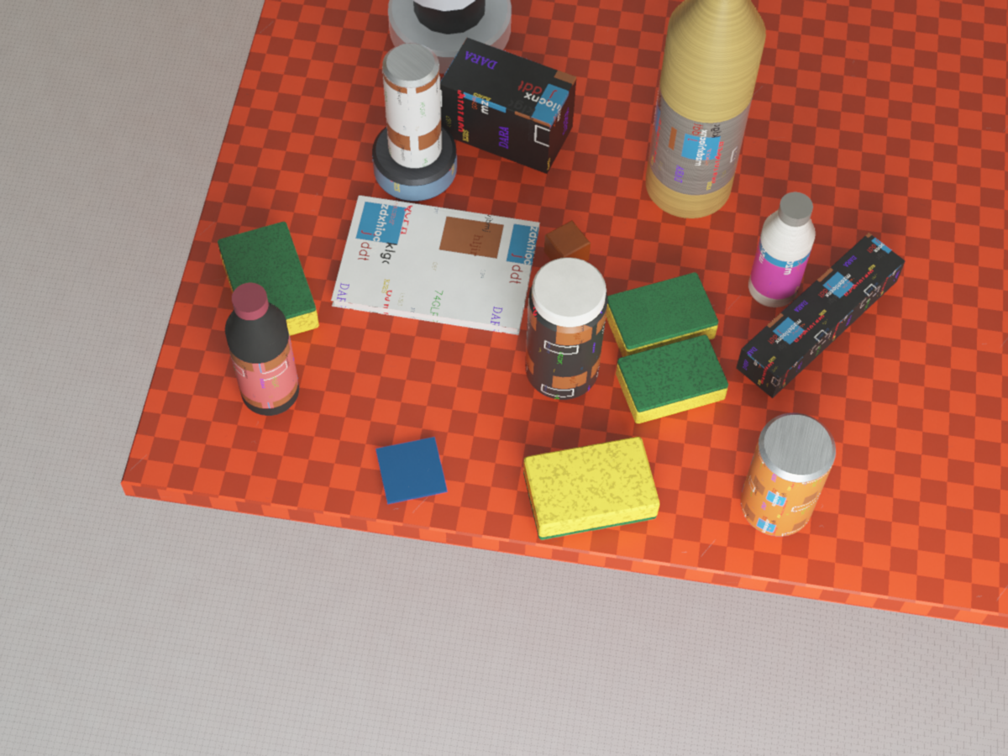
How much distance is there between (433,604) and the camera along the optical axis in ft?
7.640

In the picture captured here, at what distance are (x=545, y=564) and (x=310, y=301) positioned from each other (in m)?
0.877

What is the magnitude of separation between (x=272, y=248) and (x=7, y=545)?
958mm

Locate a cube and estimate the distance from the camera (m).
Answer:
(567,243), 1.628 m

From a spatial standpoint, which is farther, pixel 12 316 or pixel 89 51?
pixel 89 51

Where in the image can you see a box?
(507, 105)

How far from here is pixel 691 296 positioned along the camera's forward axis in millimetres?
1601

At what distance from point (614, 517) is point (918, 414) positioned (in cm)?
31.6

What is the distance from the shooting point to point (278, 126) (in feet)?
5.684

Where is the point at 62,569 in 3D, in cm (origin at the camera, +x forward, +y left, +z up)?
(234.6, 62.0, -26.9)

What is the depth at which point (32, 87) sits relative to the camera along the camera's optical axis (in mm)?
2760

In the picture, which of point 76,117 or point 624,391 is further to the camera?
point 76,117

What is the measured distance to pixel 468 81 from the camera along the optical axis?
5.445 ft

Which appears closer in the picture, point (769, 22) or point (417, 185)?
point (417, 185)

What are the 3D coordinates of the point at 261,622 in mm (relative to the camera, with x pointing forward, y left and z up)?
(2312, 335, -338)

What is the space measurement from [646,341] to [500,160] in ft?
0.894

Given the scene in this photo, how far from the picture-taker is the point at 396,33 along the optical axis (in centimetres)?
175.5

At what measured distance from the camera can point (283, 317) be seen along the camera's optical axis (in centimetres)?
148.1

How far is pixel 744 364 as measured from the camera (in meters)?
1.580
